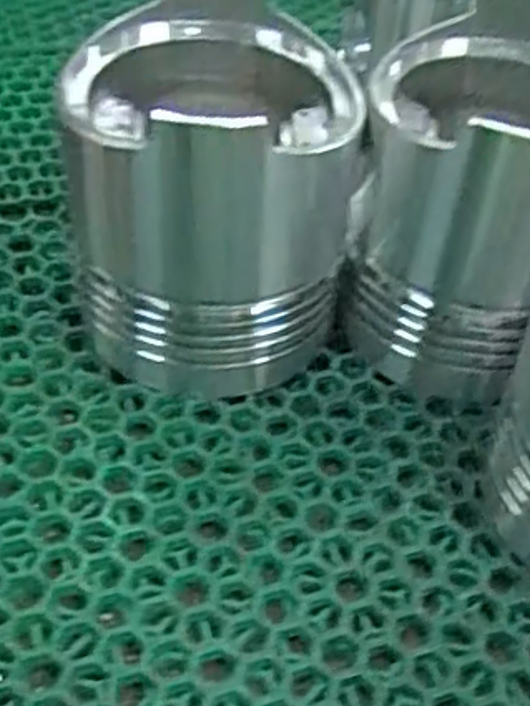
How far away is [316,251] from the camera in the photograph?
27.6 cm

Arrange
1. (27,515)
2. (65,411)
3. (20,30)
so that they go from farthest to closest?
(20,30), (65,411), (27,515)

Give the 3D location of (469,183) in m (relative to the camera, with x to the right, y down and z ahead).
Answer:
(0.058, -0.048, 0.266)

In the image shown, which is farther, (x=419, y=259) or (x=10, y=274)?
(x=10, y=274)

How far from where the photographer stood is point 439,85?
298mm

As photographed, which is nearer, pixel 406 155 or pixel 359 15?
pixel 406 155

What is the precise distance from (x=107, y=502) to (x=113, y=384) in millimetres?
46

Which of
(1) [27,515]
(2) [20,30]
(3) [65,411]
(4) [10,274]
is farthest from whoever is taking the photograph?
(2) [20,30]

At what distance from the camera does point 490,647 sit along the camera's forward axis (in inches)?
9.34

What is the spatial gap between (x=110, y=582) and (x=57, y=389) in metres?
0.07

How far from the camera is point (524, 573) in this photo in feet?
0.84

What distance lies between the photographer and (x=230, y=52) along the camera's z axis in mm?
294

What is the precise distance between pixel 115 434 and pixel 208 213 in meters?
0.07

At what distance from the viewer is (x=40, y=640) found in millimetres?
237

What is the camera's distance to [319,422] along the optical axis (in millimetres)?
291

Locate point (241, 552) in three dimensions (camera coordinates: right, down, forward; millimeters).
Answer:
(-7, 56, 256)

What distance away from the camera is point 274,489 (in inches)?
10.69

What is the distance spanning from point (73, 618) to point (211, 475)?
58 mm

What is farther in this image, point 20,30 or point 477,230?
point 20,30

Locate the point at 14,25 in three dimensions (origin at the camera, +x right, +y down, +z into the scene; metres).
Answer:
(-0.114, -0.148, 0.445)

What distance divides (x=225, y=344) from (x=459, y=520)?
8.7 cm

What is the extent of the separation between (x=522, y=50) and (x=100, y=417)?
0.571 feet

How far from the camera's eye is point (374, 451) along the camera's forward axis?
0.932 ft
